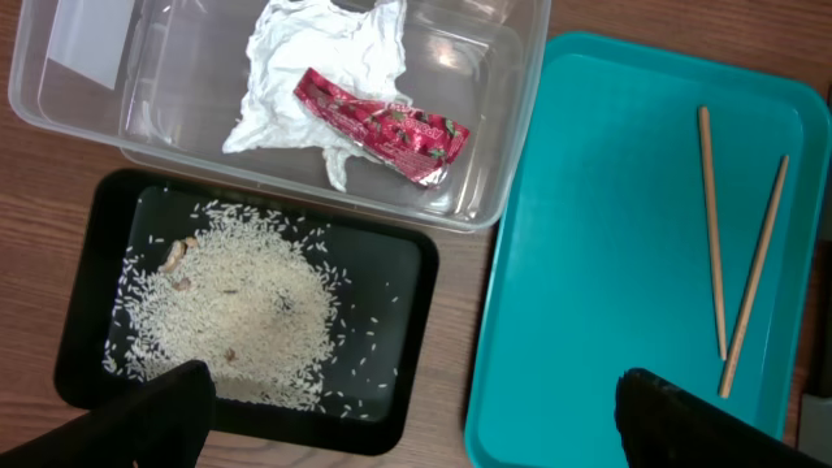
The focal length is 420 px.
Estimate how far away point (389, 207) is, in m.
0.311
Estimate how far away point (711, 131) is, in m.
0.402
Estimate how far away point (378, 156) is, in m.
0.337
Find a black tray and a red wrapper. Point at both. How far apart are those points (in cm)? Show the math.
Black tray: pixel (388, 255), depth ≈ 37.5 cm
Red wrapper: pixel (417, 141), depth ≈ 33.8 cm
Offset across the image ≈ 9.7 cm
Depth offset = 37.5 - 33.8 = 3.7 cm
Distance = √(offset across the image² + depth offset²) = √(9.7² + 3.7²) = 10.4 cm
